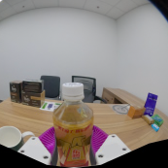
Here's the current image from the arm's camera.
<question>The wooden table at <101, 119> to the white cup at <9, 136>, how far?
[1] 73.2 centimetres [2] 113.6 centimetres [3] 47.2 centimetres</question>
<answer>[3] 47.2 centimetres</answer>
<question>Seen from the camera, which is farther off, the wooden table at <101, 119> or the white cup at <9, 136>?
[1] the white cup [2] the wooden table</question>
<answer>[2] the wooden table</answer>
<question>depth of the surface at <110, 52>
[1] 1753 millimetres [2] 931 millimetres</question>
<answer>[1] 1753 millimetres</answer>
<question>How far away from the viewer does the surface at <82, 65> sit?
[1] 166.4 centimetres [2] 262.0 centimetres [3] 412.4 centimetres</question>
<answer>[1] 166.4 centimetres</answer>
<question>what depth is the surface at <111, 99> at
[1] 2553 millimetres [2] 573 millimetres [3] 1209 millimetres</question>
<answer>[3] 1209 millimetres</answer>
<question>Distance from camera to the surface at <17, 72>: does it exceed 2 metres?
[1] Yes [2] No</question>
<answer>[2] No</answer>
